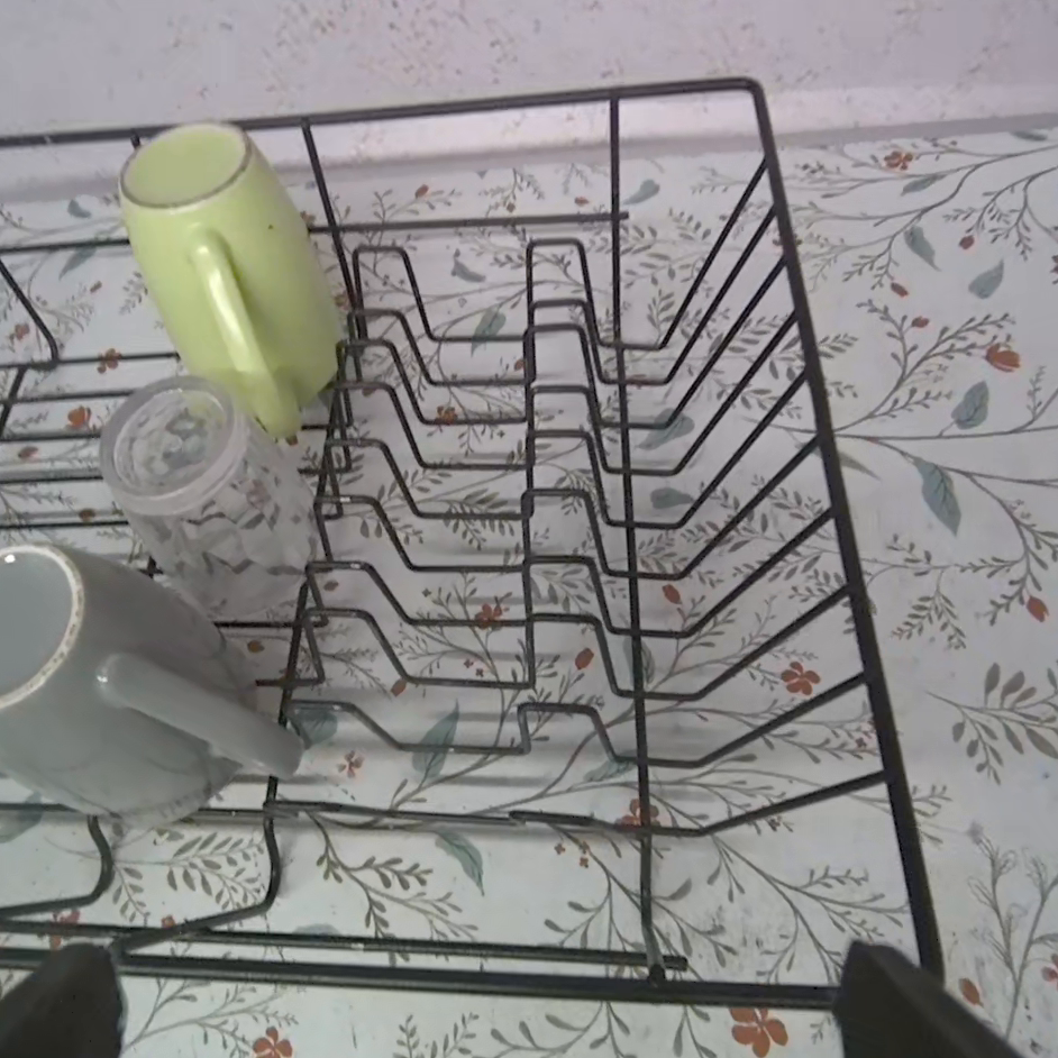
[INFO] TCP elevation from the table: 21.8 centimeters
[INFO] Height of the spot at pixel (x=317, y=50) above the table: 5.0 centimeters
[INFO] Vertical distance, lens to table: 32.5 centimeters
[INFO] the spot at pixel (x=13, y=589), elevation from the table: 12.7 centimeters
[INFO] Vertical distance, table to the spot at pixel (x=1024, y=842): 0.0 centimeters
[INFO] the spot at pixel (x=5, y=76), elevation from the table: 5.5 centimeters
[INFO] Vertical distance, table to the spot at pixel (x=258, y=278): 9.9 centimeters
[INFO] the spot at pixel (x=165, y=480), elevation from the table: 9.9 centimeters
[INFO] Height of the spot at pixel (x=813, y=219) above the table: 0.0 centimeters
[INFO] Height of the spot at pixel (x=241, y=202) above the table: 12.4 centimeters
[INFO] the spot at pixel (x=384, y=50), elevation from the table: 4.6 centimeters
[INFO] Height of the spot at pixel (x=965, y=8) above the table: 3.9 centimeters
